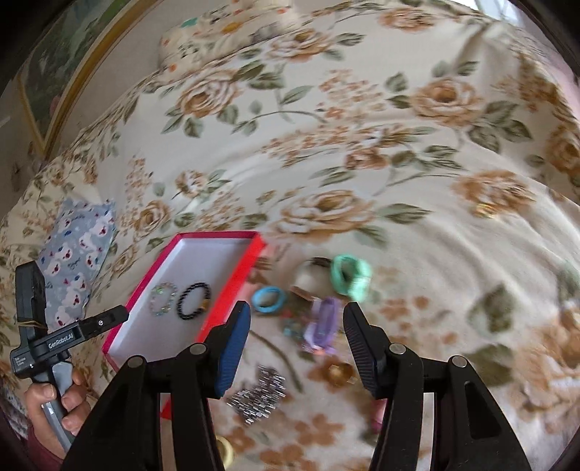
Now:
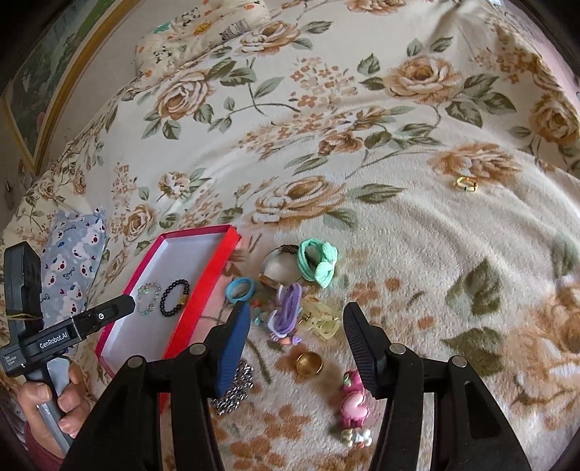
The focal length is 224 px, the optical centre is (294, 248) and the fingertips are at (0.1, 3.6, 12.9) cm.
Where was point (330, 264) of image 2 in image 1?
[363, 280]
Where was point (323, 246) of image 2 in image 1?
[357, 262]
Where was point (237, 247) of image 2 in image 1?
[263, 255]
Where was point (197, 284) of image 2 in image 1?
[219, 289]
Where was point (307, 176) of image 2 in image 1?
[334, 189]
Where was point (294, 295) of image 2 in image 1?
[333, 309]
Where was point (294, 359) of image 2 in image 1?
[326, 370]
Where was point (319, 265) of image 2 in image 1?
[353, 280]
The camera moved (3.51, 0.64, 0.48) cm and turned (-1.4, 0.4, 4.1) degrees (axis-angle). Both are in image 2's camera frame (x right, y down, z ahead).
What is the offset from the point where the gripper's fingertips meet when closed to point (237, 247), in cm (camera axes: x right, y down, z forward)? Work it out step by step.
Match in image 1: (263, 255)
Lens distortion: small
Without the rotation = (263, 255) rotated by (1.4, -0.4, -4.1) degrees = (262, 252)
Parallax in x = 262 - 237 = 25 px
Pixels from centre = 262 - 294 = -32 px
Depth = (focal length * move right - pixels from centre * move ahead) / parallax = (224 * 3.51 - (-32) * 0.48) / 25 = (786.24 - (-15.36)) / 25 = 801.6 / 25 = 32.1 cm
Right of the camera = (x - centre x) * depth / focal length = (237 - 294) * 32.1 / 224 = -8.2 cm
Down from the camera = (y - centre y) * depth / focal length = (247 - 248) * 32.1 / 224 = -0.1 cm
From the fingertips = (right, down, depth) - fingertips = (-8.2, -0.1, 32.1) - (0.1, 3.6, 12.9) = (-8.3, -3.7, 19.2) cm
Is that point where the fingertips would close? no
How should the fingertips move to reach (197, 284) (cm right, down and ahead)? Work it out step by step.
Match in image 1: (219, 289)
Lens distortion: too large to triangulate
Depth ≈ 25.7 cm
Right of the camera ≈ -12.0 cm
Down from the camera ≈ 4.5 cm
From the fingertips = (right, down, depth) - fingertips = (-12.0, 4.5, 25.7) - (0.1, 3.6, 12.9) = (-12.1, 0.9, 12.8) cm
Is that point where the fingertips would close? no
